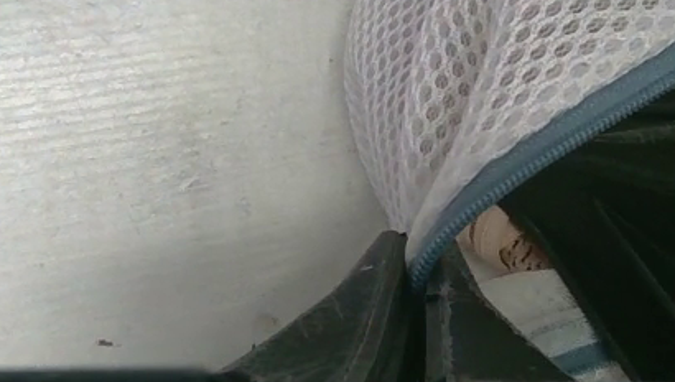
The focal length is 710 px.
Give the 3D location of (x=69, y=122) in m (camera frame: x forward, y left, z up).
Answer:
(0.187, 0.065, 0.017)

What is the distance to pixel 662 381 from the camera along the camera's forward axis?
0.147 metres

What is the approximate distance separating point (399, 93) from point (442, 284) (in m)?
0.053

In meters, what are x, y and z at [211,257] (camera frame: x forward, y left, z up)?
(0.196, 0.032, -0.017)

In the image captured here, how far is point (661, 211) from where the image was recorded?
0.134m

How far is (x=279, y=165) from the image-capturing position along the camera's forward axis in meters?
0.201

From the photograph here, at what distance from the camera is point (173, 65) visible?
0.194 metres

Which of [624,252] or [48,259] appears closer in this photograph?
[624,252]

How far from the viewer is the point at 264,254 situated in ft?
0.653

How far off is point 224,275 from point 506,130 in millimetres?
105

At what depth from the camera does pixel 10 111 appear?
184mm

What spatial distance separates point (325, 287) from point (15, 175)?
0.082m

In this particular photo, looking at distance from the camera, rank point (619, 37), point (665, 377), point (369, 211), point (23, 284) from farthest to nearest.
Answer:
point (369, 211)
point (23, 284)
point (665, 377)
point (619, 37)

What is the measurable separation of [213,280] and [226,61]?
0.058m

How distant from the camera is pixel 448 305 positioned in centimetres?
10.2

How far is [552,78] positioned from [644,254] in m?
0.052

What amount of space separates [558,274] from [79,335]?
11.8 centimetres

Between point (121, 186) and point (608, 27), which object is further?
point (121, 186)

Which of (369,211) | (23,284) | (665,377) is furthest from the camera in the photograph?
(369,211)

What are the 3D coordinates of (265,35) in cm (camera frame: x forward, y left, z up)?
(20.0, 1.9, 4.3)

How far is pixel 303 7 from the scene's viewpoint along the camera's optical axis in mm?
203

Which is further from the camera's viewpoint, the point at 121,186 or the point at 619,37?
the point at 121,186

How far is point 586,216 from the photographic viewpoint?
0.498ft
